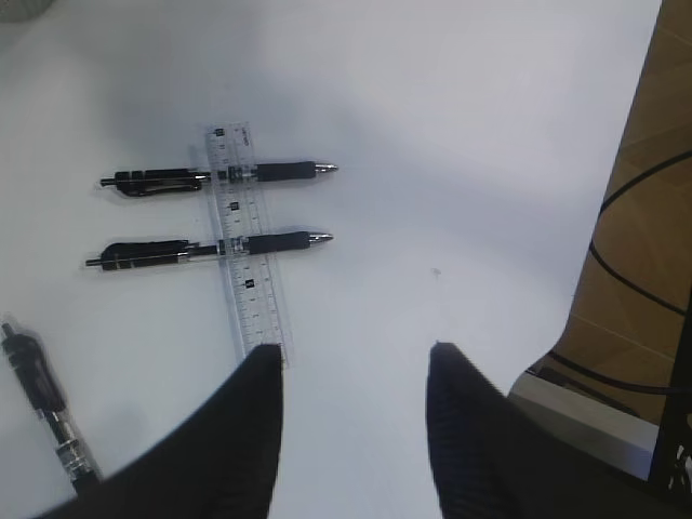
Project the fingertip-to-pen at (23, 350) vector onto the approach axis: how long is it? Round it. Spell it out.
Fifteen centimetres
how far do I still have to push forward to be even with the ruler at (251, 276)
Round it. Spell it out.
Twenty centimetres
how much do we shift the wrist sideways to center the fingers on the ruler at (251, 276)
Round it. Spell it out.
Six centimetres to the left
